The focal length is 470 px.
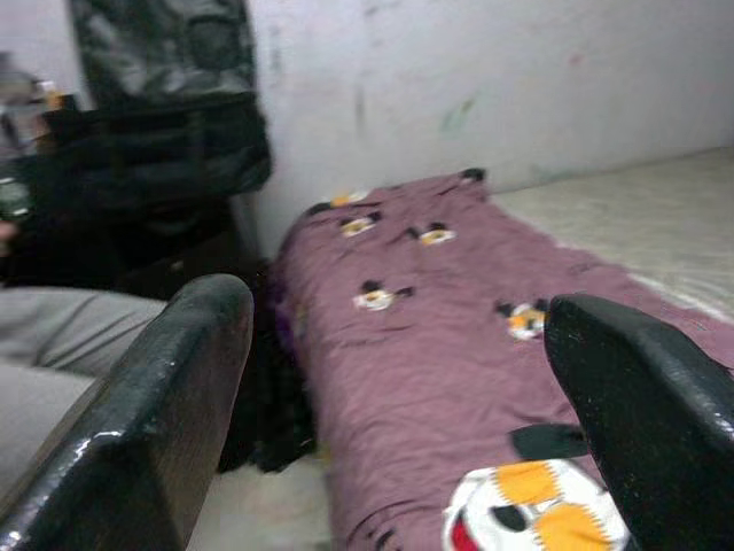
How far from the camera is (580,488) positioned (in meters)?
0.504

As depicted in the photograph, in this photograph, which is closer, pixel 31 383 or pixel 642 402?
pixel 642 402

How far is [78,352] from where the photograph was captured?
0.731 m

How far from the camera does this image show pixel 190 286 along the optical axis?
8.9 cm

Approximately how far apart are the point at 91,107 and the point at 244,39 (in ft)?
1.454

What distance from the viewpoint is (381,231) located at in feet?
4.091

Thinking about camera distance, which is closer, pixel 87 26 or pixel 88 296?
pixel 88 296

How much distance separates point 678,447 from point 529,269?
961mm

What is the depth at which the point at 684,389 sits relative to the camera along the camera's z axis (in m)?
0.061

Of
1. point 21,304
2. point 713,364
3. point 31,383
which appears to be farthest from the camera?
point 21,304

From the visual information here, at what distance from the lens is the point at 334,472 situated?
678mm

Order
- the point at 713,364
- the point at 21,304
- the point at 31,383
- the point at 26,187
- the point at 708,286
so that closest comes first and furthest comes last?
the point at 713,364 → the point at 31,383 → the point at 21,304 → the point at 708,286 → the point at 26,187

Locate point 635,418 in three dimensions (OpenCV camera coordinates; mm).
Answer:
(41, 22, 71)

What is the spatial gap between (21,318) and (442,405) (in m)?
0.630

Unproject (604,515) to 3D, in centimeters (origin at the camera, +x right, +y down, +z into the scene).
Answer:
(24.0, 24.6, 47.1)

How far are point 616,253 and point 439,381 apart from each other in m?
0.592

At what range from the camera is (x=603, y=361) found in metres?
0.080

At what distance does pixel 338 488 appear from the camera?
644mm

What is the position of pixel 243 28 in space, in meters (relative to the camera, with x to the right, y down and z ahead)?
(-0.338, -0.658, 1.232)

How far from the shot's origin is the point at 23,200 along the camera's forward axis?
40.96 inches

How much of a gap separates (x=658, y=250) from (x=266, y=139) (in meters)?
0.920

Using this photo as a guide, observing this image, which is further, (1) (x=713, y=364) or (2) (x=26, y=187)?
(2) (x=26, y=187)

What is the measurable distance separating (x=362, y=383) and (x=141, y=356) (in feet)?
2.265
